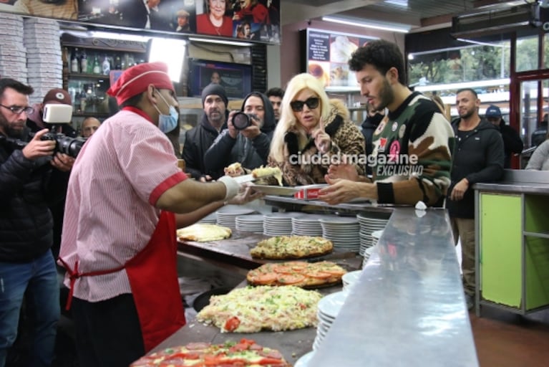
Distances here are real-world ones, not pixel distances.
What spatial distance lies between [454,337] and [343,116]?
292 centimetres

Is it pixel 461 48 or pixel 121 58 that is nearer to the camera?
pixel 121 58

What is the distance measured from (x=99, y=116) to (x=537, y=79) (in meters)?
8.02

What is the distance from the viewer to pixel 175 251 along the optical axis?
88.3 inches

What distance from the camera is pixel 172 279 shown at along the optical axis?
219cm

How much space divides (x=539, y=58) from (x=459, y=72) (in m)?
1.74

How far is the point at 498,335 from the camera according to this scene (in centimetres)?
423

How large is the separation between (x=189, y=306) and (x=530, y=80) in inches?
357

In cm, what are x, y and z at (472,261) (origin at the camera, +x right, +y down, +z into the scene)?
(201, 80, 507)

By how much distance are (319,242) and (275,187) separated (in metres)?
0.42

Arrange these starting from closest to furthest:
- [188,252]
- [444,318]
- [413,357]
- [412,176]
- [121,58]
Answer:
1. [413,357]
2. [444,318]
3. [412,176]
4. [188,252]
5. [121,58]

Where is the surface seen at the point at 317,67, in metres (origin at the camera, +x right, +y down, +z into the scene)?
(0.83, -2.23, 9.62)

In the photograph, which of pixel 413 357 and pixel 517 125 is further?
pixel 517 125

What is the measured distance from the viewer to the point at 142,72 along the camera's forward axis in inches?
84.5

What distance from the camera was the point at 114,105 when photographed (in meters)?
5.24

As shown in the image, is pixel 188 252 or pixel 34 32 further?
pixel 34 32

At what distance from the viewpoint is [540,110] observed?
377 inches

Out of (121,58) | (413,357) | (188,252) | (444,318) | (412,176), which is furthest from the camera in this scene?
(121,58)

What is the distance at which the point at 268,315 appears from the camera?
1.81 m

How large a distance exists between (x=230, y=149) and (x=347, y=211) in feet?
4.81

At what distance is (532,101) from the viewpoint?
32.1 ft

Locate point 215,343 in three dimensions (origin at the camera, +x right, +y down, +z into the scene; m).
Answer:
(-0.20, 0.54, 1.69)

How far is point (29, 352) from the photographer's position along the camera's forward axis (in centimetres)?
338
